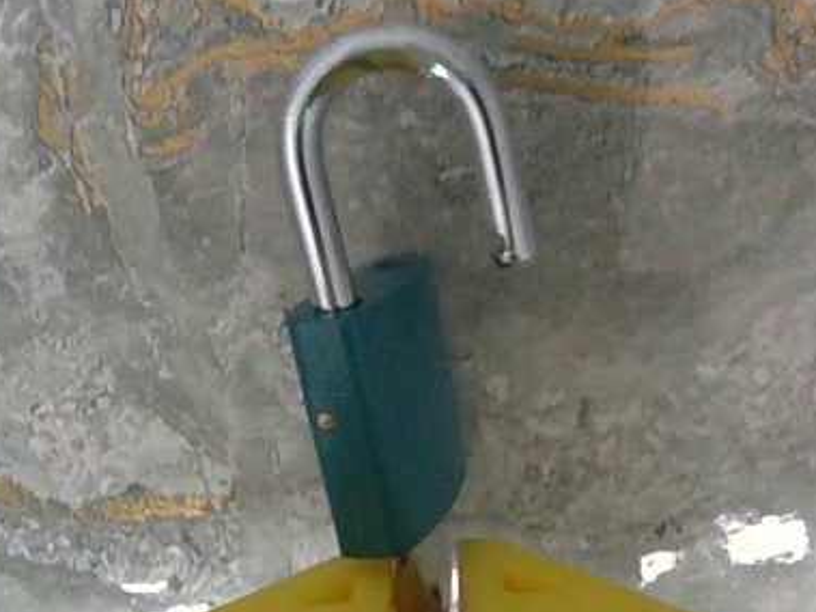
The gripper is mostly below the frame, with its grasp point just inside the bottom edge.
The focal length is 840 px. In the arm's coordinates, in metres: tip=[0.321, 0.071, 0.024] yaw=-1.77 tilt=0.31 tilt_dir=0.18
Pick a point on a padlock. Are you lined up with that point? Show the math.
Padlock: at (371, 354)
Going straight down, the gripper lands at: (440, 538)
Error right in the picture ~ -0.004 m
Error up in the picture ~ 0.029 m
Picture right, in the arm's axes = (cos(yaw), sin(yaw)) = (cos(-1.77), sin(-1.77)) = (-0.198, -0.980)
Picture up, in the arm's axes = (-sin(yaw), cos(yaw)) = (0.980, -0.198)
Move = error right * picture right + error up * picture up = -0.004 * (-0.198, -0.980) + 0.029 * (0.980, -0.198) = (0.029, -0.002) m
New position = tip + move = (0.321, 0.071) + (0.029, -0.002) = (0.350, 0.069) m
Length of the move = sqrt(0.029**2 + (-0.002)**2) = 0.029 m
Lined up (within 0.02 m)? 0.029 >= 0.02, so no
